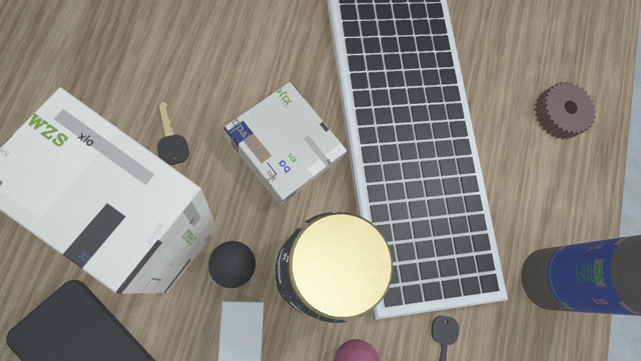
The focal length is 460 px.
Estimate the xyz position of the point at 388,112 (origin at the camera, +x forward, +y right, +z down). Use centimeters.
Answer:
(45.4, 6.7, -6.6)

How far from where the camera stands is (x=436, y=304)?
1.382 feet

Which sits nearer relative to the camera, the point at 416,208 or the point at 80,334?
the point at 80,334

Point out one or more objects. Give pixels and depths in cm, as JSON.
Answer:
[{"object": "key", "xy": [444, 333], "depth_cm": 42.7}, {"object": "box", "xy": [284, 142], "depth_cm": 41.7}, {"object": "ball", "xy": [232, 264], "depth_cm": 37.5}, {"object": "jar", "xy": [334, 267], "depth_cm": 31.4}]

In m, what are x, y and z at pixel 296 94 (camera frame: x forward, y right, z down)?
(0.430, -0.022, -0.079)

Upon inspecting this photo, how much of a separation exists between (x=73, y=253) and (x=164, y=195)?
5.3cm

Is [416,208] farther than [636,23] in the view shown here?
No

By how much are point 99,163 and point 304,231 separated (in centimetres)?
13.5

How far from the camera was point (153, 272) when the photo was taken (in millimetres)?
285

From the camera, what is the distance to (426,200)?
44.3cm

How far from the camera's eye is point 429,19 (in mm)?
491

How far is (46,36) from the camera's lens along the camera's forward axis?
434 mm

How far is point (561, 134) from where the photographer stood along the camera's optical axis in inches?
19.31

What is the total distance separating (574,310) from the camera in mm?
408

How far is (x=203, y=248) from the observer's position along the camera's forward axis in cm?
41.3

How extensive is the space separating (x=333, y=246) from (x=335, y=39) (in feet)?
0.794

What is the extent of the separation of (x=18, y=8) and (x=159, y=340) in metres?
0.334

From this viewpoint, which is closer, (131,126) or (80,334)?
(80,334)
